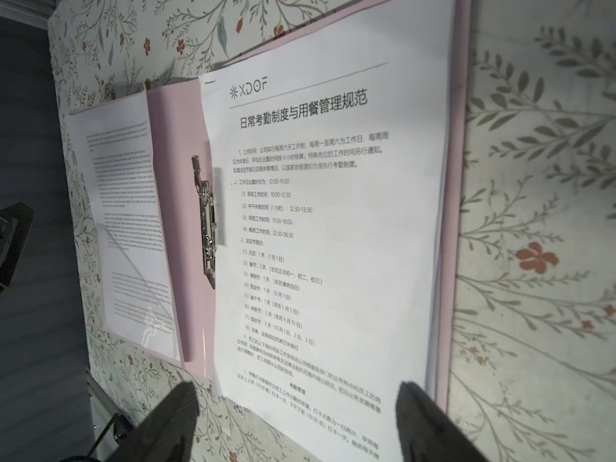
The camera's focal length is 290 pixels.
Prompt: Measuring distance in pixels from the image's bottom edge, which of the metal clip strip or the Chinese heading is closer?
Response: the metal clip strip

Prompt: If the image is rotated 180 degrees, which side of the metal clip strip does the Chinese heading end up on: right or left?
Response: left

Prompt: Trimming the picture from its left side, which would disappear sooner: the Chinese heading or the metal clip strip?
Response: the metal clip strip

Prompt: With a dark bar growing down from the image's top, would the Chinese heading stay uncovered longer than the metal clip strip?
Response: no

